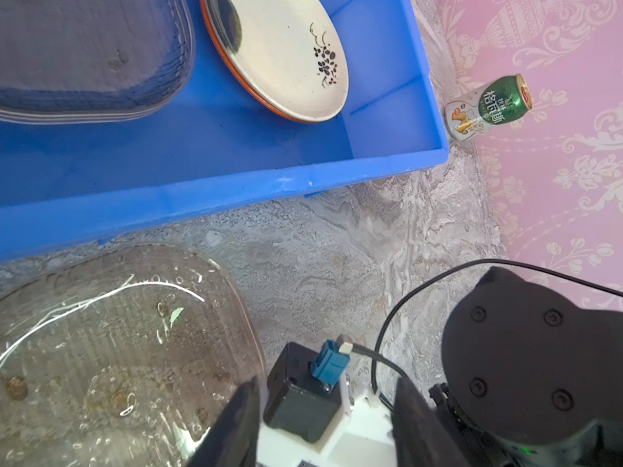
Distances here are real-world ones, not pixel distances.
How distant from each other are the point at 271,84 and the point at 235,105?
0.115ft

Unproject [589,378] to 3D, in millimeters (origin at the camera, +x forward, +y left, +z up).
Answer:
(119, -96, -46)

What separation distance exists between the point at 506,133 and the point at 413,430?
2.324 feet

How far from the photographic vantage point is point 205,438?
0.08 metres

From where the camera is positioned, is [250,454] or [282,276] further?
[282,276]

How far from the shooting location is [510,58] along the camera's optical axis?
61.0 centimetres

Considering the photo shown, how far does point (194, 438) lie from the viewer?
213mm

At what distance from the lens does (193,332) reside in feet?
0.72

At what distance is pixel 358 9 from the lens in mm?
314

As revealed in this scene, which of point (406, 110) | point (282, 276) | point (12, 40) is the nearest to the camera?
point (12, 40)

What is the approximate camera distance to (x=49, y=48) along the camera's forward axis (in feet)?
0.56

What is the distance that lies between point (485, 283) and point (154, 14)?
0.758ft

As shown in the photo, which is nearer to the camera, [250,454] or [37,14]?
[250,454]

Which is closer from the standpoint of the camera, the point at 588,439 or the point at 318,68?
the point at 588,439

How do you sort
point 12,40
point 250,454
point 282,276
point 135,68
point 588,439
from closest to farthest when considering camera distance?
point 250,454
point 588,439
point 12,40
point 135,68
point 282,276

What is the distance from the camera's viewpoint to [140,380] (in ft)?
0.65

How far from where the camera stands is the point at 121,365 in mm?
193

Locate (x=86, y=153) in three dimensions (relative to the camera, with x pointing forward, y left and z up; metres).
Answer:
(0.191, 0.122, 0.042)

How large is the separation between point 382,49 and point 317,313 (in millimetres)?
230

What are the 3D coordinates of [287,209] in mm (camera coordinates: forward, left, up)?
(287, 19, 20)

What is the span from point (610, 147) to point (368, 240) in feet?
1.65

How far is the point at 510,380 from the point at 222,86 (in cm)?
24.4

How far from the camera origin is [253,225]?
0.26m
